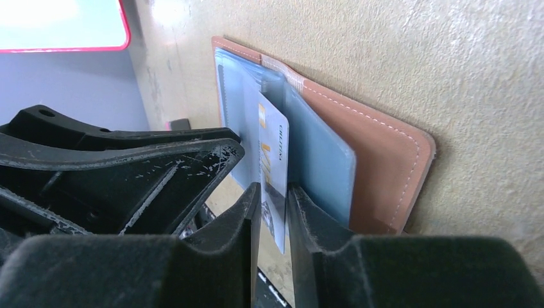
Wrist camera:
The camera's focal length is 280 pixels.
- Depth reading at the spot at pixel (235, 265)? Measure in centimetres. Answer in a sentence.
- From where the picture was taken, the spot at pixel (235, 265) is about 6.8 cm away.
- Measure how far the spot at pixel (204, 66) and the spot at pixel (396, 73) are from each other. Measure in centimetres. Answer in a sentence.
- The distance separating the spot at pixel (204, 66) and the spot at pixel (396, 73) is roughly 17.9 cm.
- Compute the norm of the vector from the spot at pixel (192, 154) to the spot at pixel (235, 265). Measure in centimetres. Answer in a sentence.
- The 3D distance between the spot at pixel (192, 154) and the spot at pixel (235, 265) comes to 9.3 cm.
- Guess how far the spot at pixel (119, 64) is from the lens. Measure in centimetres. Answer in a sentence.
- The distance between the lens and the spot at pixel (119, 64) is 62.9 cm.
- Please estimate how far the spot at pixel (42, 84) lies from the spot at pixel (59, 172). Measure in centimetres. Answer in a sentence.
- In the real scene, the spot at pixel (42, 84) and the spot at pixel (59, 172) are separated by 60.3 cm, point to point.
